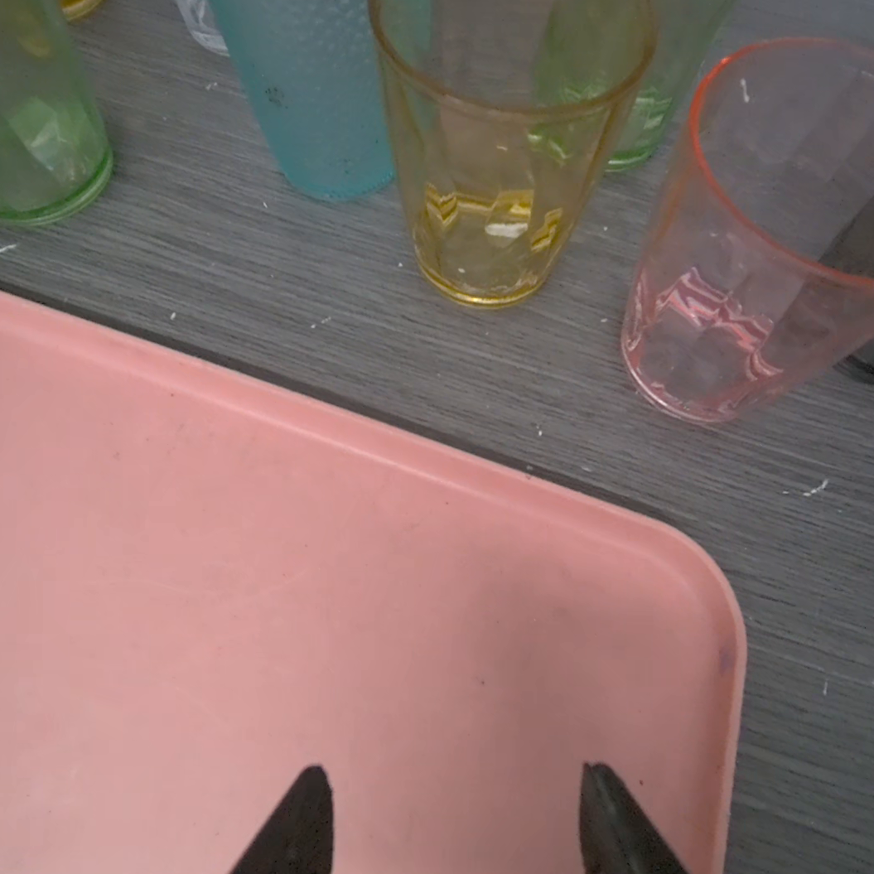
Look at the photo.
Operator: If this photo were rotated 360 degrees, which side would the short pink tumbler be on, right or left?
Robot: right
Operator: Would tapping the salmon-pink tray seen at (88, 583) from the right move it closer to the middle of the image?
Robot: no
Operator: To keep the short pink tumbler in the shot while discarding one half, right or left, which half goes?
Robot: left
